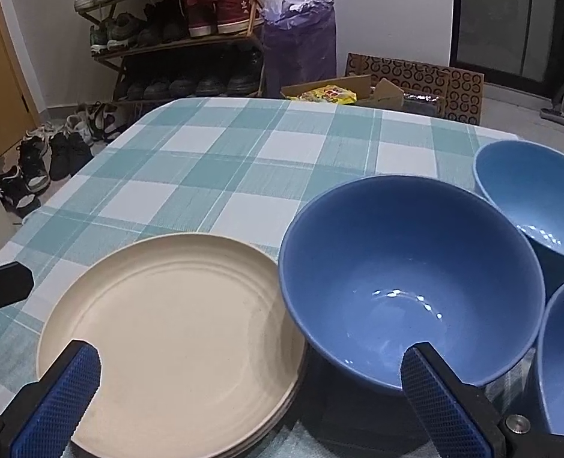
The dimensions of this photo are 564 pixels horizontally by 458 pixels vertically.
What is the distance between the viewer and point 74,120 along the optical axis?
145.4 centimetres

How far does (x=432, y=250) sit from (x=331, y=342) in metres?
0.115

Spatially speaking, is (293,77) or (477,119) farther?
(477,119)

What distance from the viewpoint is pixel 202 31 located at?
1.046 meters

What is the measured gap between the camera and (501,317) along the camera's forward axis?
208 millimetres

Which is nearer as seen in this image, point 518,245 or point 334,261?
point 518,245

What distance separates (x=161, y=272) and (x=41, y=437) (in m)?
0.253

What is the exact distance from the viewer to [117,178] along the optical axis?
0.458 metres

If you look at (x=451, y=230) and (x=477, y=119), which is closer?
(x=451, y=230)

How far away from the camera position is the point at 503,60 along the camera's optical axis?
1.549 metres

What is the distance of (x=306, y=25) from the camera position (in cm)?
89.5

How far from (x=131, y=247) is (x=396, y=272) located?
22.4 centimetres

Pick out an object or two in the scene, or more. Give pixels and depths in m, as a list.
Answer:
- counter [222, 163]: 0.462 m
- big bowl [407, 283]: 0.281 m

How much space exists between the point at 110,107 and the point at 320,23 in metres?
1.017

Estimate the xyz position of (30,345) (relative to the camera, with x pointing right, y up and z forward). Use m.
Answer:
(-0.226, -0.105, 0.265)

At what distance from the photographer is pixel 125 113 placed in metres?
1.478

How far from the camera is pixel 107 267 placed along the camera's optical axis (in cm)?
29.3

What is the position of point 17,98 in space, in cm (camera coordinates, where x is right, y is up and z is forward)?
(-150.2, 78.3, 162.8)
